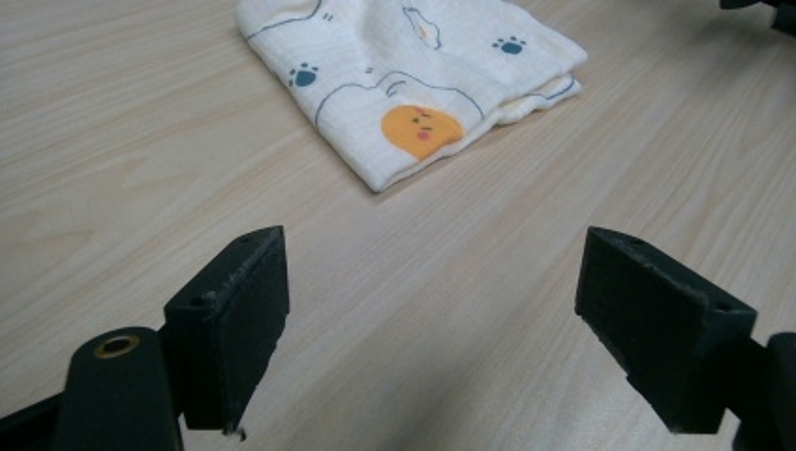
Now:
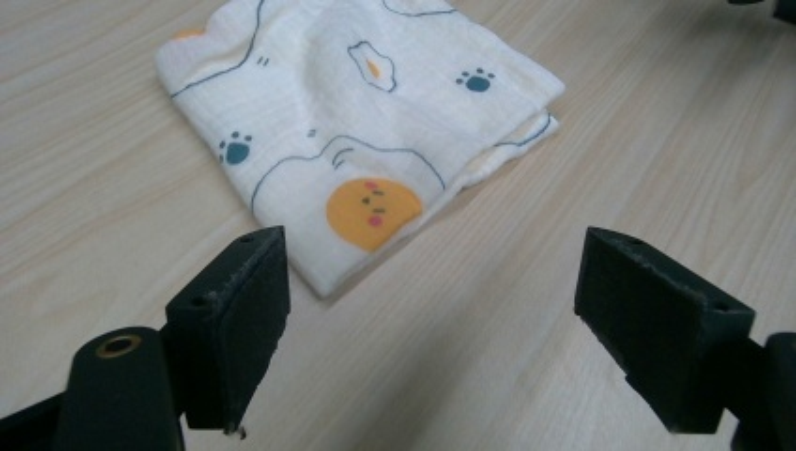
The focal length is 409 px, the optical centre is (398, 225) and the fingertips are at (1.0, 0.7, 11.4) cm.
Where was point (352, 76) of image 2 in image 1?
[407, 28]
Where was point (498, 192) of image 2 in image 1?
[527, 133]
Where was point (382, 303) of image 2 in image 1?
[426, 203]
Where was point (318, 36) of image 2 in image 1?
[376, 1]
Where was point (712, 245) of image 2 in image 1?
[714, 195]
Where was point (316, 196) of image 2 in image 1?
[373, 113]
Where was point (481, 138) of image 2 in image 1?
[514, 86]
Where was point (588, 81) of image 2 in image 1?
[606, 61]
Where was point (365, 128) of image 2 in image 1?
[416, 67]
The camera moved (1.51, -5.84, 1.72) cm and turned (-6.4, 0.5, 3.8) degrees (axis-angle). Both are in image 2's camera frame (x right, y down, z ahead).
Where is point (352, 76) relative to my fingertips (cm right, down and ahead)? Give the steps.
In image 1: (407, 28)
Lens distortion: small
Without the rotation = (407, 28) rotated by (6.4, -0.5, -3.8) degrees = (388, -32)
Disparity in y = -32 − 76 = -108 px
Pixels from centre = -32 − 225 = -257 px
Depth = (focal length × move down − pixels from centre × move ahead) / disparity = (409 × (-5.84) − (-257) × 1.72) / (-108) = (-2388.56 − (-442.04)) / (-108) = -1946.52 / (-108) = 18.0 cm
Right of the camera = (x − centre x) × depth / focal length = (352 − 398) × 18.0 / 409 = -2.0 cm
Down from the camera = (y − centre y) × depth / focal length = (76 − 225) × 18.0 / 409 = -6.6 cm
Offset = (right, down, depth) − fingertips = (-2.0, -6.6, 18.0) − (1.0, 0.7, 11.4) = (-3.0, -7.3, 6.6) cm
Between the fingers? no
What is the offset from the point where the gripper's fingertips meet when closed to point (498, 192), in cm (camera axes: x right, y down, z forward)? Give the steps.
In image 1: (527, 133)
Lens distortion: small
Without the rotation = (527, 133) rotated by (6.4, -0.5, -3.8) degrees = (519, 75)
Disparity in y = 75 − 192 = -117 px
Pixels from centre = 75 − 225 = -150 px
Depth = (focal length × move down − pixels from centre × move ahead) / disparity = (409 × (-5.84) − (-150) × 1.72) / (-117) = (-2388.56 − (-258)) / (-117) = -2130.56 / (-117) = 18.2 cm
Right of the camera = (x − centre x) × depth / focal length = (498 − 398) × 18.2 / 409 = 4.4 cm
Down from the camera = (y − centre y) × depth / focal length = (192 − 225) × 18.2 / 409 = -1.5 cm
Offset = (right, down, depth) − fingertips = (4.4, -1.5, 18.2) − (1.0, 0.7, 11.4) = (3.4, -2.2, 6.8) cm
Between the fingers? no
